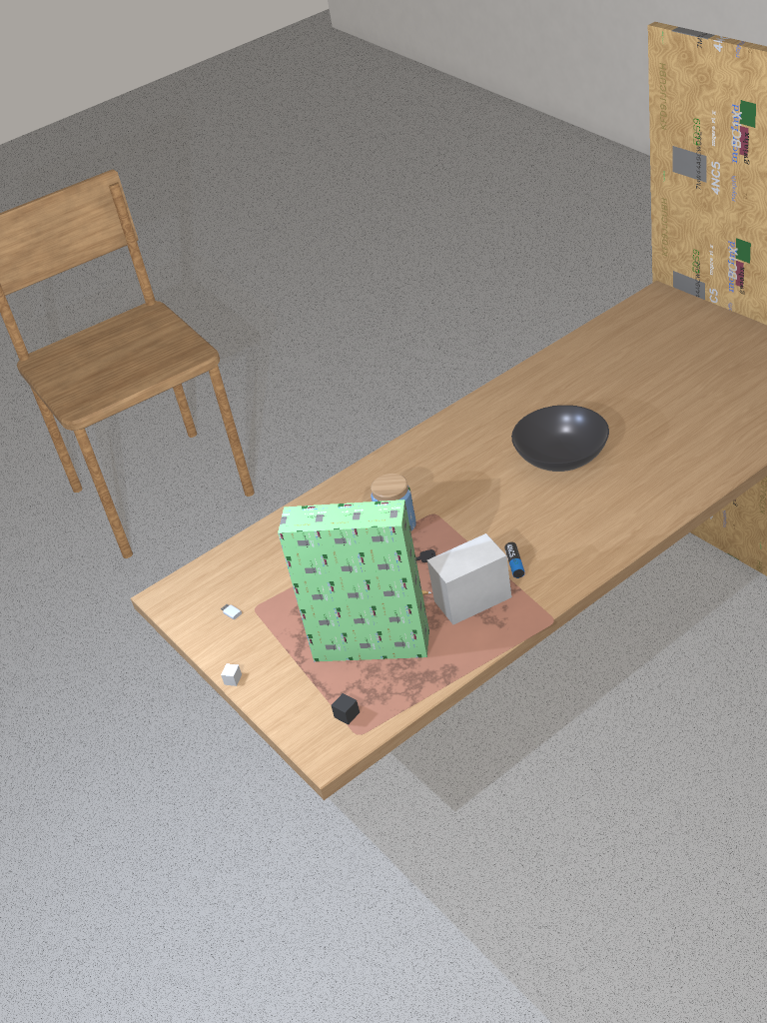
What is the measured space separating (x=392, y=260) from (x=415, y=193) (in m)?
0.51

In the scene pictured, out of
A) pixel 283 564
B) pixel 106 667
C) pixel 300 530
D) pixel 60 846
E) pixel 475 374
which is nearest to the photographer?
pixel 300 530

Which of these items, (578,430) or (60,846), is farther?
(60,846)

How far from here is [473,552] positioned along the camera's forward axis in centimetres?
197.6

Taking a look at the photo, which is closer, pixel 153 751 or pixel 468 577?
pixel 468 577

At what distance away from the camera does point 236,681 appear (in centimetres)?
196.3

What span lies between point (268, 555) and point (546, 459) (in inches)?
21.36

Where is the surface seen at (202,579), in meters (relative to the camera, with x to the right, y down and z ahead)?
(-0.320, 0.121, 2.175)

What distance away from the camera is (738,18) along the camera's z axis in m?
4.00

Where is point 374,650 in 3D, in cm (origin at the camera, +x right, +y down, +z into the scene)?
(-1.5, 22.0, 194.9)

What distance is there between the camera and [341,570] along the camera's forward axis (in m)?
1.84

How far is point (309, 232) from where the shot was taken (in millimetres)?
4639

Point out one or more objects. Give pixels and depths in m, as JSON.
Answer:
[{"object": "bowl", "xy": [560, 437], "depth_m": 2.317}, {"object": "cube", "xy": [345, 708], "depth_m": 1.856}]

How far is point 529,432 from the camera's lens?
2.31m

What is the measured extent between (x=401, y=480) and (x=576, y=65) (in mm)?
3238

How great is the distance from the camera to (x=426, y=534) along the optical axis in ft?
7.13

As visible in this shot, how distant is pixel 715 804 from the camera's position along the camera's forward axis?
2.46 metres

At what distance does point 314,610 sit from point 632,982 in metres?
0.93
